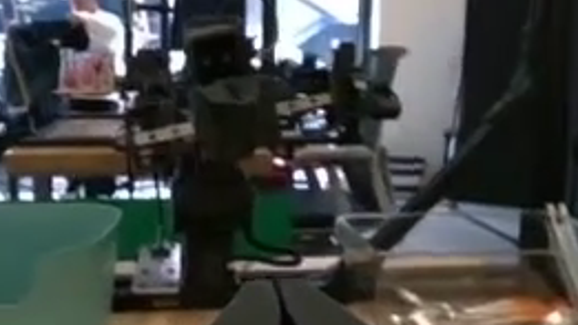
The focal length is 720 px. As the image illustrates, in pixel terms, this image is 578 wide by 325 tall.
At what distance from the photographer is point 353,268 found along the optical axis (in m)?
0.780

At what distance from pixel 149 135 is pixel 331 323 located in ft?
1.704

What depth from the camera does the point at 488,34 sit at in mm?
4515

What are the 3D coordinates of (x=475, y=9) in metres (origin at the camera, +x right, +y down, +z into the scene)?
(1.144, -0.953, 4.686)

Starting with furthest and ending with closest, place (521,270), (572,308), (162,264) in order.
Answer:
1. (162,264)
2. (521,270)
3. (572,308)

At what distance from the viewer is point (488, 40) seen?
4.509 meters

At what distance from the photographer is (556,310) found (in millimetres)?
724

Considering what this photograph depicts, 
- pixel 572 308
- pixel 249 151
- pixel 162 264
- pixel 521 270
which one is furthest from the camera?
pixel 162 264

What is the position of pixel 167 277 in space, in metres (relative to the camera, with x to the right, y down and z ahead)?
(-0.139, 0.130, 0.798)

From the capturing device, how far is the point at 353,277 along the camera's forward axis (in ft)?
2.577

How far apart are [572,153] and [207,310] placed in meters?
0.423

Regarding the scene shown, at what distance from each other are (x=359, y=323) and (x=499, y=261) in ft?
2.393

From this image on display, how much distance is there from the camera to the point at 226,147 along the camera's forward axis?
579 millimetres

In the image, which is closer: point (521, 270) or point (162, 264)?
point (521, 270)

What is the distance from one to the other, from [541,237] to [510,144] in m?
0.104

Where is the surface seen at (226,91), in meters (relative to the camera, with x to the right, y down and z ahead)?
(-0.052, -0.058, 0.588)

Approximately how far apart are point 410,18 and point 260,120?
4.455m

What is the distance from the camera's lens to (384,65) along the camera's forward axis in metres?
2.479

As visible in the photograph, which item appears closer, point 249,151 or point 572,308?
point 249,151

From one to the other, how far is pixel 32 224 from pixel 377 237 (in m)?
0.360

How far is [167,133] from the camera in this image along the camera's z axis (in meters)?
0.594

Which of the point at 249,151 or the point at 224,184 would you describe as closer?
the point at 249,151

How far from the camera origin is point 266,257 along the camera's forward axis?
34.08 inches
